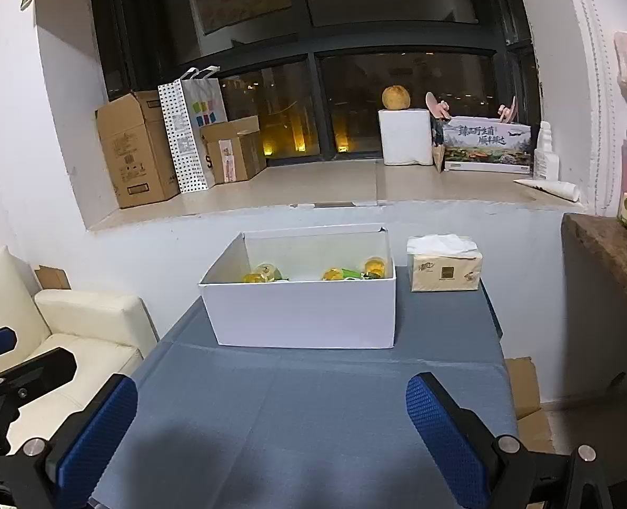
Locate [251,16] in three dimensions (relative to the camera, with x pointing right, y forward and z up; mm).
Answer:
(-203, 1028, 964)

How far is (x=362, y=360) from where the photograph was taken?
445 mm

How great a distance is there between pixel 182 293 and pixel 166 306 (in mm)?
101

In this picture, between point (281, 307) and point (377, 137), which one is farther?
point (377, 137)

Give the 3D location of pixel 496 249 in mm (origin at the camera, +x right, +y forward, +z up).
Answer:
(427, 669, 20)

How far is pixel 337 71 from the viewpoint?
1.060 meters

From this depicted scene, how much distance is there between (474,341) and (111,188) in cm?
117.7

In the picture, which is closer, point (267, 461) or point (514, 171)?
point (267, 461)

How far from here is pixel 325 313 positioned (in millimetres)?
445

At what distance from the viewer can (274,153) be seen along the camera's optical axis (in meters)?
1.245

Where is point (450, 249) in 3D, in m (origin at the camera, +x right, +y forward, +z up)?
(0.243, 0.536, 0.012)

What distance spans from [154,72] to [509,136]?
1.398 m

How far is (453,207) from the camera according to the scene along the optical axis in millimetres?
653

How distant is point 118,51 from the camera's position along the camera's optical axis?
39.66 inches

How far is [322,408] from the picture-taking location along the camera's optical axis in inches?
14.73

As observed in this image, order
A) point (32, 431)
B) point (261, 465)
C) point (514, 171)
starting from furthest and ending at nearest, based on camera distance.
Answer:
point (514, 171) → point (32, 431) → point (261, 465)

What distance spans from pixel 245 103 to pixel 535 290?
1.174 m

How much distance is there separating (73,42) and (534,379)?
1827mm

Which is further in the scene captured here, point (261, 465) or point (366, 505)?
point (261, 465)

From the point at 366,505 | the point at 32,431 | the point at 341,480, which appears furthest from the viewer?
the point at 32,431

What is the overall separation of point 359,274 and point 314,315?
7.63 inches

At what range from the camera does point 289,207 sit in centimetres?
72.7

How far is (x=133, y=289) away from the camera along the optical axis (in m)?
0.946
